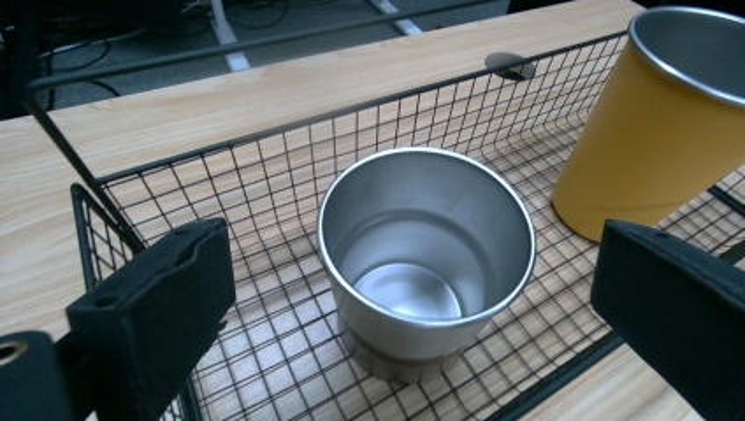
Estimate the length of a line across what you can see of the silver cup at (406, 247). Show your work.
Physical span: about 7.5 cm
Opposite edges: (337, 178), (484, 324)
Span in the image = sqrt((484 - 337)^2 + (324 - 178)^2) = 207 px
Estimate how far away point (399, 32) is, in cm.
160.6
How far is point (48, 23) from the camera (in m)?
1.504
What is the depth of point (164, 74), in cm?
135.6
